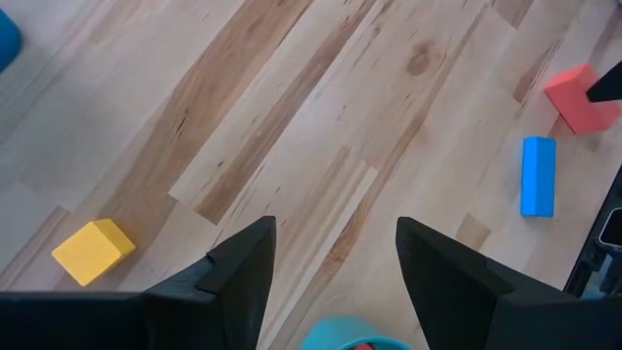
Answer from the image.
After flipping this image so top swaps with bottom, is the red block near (590, 117) on the left or right?
Answer: Right.
In the picture, is moving to the red block near (590, 117) from the centre a move away from or towards the right edge?
Answer: Towards.
